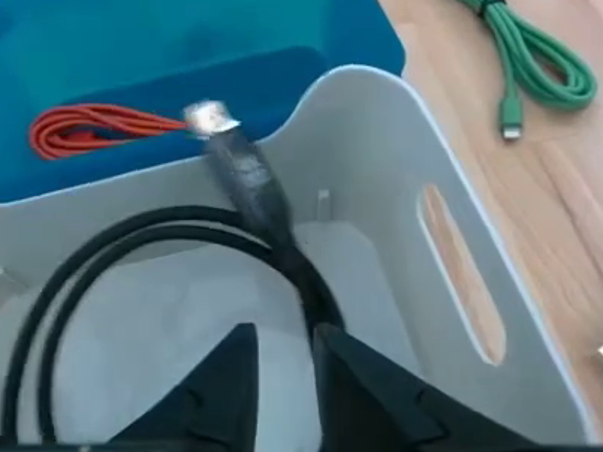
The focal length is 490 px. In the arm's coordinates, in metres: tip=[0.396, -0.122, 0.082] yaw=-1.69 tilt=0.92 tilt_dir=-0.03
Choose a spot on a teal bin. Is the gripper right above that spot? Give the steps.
Teal bin: at (56, 48)
Going straight down, the gripper lands at: (293, 428)
Error right in the image ~ -0.111 m
Error up in the image ~ 0.187 m
Image right, in the arm's axes = (cos(yaw), sin(yaw)) = (cos(-1.69), sin(-1.69)) = (-0.119, -0.993)
Image up, in the arm's axes = (-sin(yaw), cos(yaw)) = (0.993, -0.119)
Move = error right * image right + error up * image up = -0.111 * (-0.119, -0.993) + 0.187 * (0.993, -0.119) = (0.199, 0.088) m
New position = tip + move = (0.396, -0.122) + (0.199, 0.088) = (0.595, -0.034) m
Distance to move = sqrt(0.199**2 + 0.088**2) = 0.218 m
Lined up (within 0.02 m)? 0.218 >= 0.02, so no
